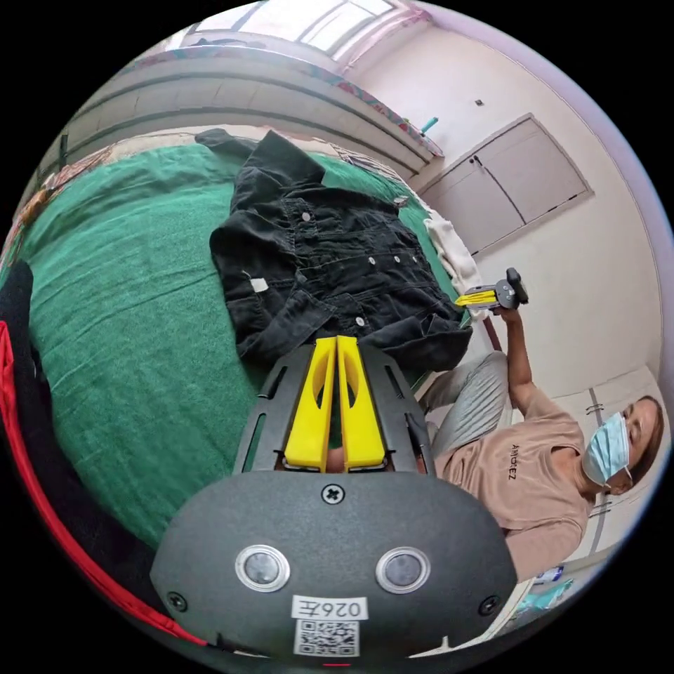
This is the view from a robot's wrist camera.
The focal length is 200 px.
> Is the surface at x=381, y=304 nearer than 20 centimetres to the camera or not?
no
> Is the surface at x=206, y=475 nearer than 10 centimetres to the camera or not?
no
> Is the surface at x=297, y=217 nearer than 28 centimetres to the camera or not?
no
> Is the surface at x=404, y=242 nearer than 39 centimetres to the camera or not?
no
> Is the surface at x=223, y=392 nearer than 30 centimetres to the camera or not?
yes
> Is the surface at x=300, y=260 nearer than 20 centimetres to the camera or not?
no
